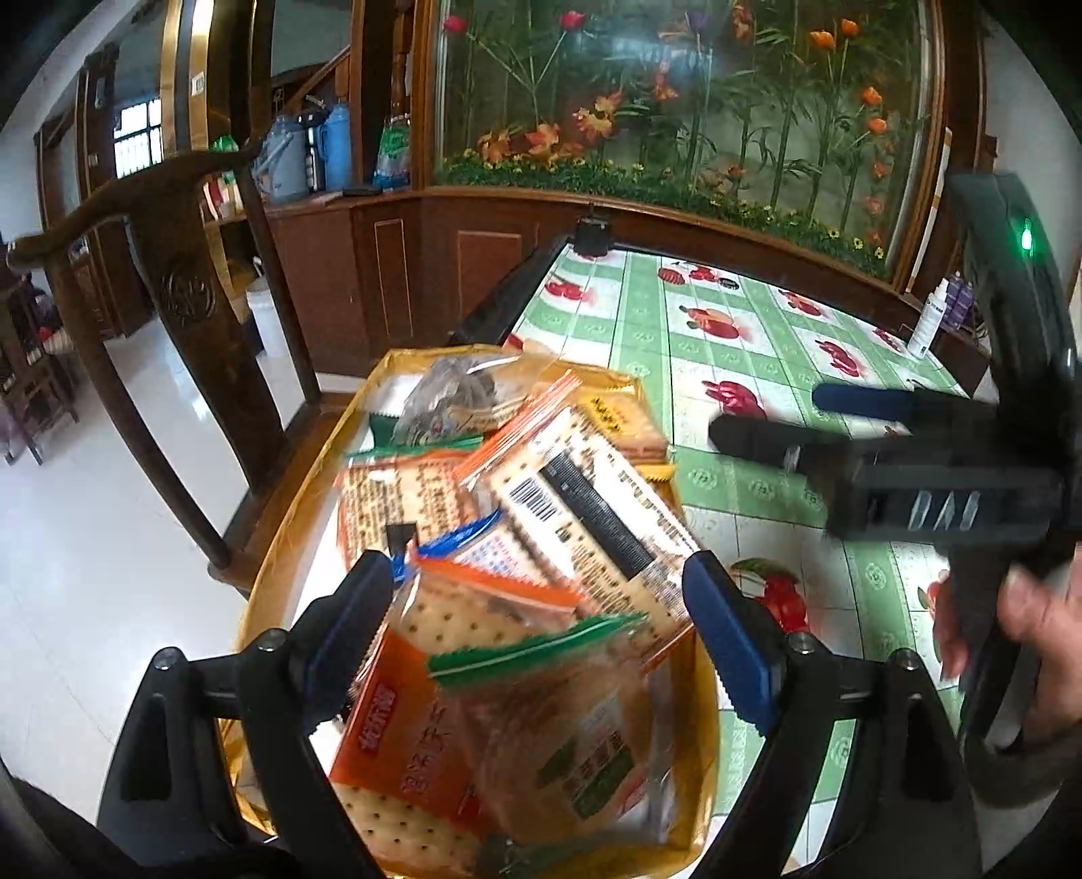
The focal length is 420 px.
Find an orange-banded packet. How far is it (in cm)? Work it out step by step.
Location: (589, 501)
Opposite edges: (546, 572), (649, 485)
Size in the image = sqrt((649 - 546)^2 + (572 - 485)^2) = 135 px
True size ≈ 5.5 cm
Distance from the camera = focal length * true size / size in the image = 420 * 5.5 / 135 = 17.1 cm
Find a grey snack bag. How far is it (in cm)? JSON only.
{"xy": [454, 399], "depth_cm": 22.5}
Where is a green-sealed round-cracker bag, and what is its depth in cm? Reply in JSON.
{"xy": [575, 731], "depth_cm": 10.9}
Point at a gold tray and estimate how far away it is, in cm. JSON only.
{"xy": [314, 479], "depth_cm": 19.1}
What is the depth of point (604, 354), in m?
0.40
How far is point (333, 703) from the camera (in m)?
0.07
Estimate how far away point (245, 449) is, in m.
0.50
